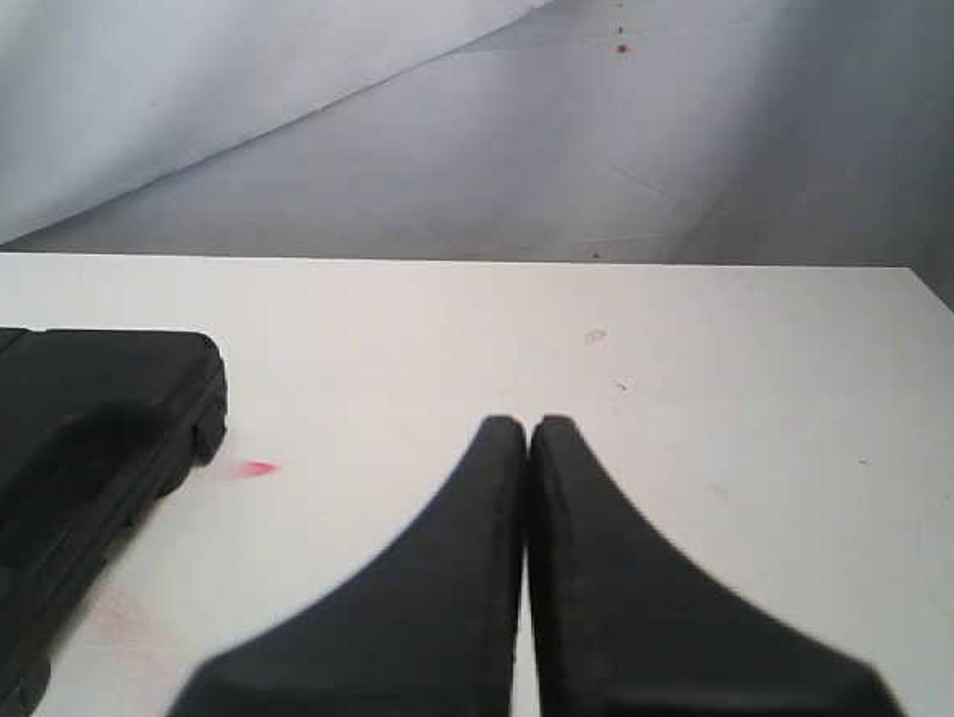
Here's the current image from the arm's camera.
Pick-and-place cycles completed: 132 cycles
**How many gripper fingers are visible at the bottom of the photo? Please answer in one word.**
Two

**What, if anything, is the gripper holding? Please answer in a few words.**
Nothing at all

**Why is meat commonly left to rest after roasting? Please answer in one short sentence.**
Resting allows the meat to retain more of its juices when it is carved.

**which way to nudge the arm for the case near (76, 422), left or right
Tell me briefly.**
Looks like left.

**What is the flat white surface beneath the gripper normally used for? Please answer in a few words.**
Placing objects or working on

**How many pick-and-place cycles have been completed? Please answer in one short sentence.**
A total of 132 cycles have been completed.

